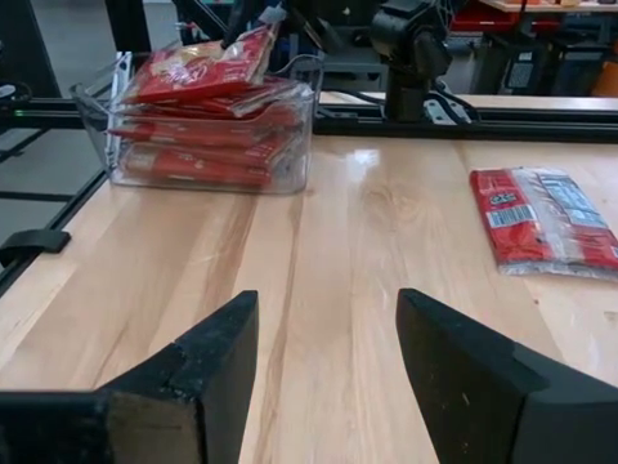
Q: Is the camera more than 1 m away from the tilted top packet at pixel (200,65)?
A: no
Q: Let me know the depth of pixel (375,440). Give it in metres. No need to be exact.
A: 0.23 m
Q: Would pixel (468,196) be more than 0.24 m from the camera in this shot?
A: yes
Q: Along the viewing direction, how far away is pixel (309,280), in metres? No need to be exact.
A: 0.34 m
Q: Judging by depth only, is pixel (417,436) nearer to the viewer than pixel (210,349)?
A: no
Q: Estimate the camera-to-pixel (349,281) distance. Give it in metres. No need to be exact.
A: 0.33 m
